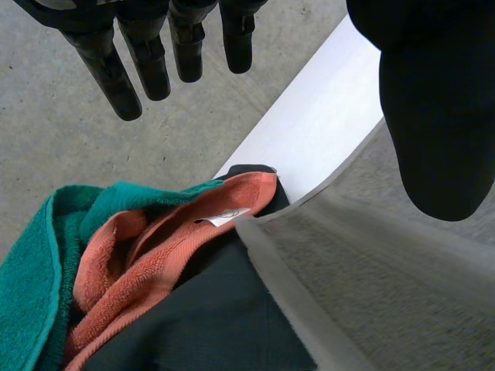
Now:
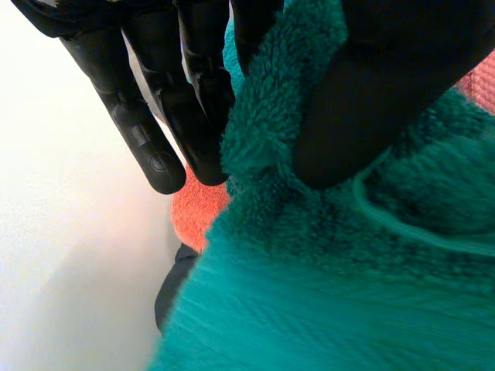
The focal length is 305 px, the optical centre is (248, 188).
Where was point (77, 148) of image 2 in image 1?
out of view
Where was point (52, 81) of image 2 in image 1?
out of view
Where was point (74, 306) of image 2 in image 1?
out of view
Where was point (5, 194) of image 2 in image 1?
out of view
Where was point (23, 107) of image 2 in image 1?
out of view
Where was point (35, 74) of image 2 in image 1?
out of view
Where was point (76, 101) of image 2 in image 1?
out of view
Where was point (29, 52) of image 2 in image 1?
out of view
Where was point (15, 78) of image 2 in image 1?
out of view
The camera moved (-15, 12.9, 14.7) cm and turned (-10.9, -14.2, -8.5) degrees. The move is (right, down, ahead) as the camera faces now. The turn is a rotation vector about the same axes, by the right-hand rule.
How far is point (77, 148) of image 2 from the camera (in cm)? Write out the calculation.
In image 1: out of view, so can't triangulate
Depth by eye: about 42.4 cm
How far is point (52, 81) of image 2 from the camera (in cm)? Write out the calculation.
In image 1: out of view, so can't triangulate
Depth by eye: about 42.3 cm
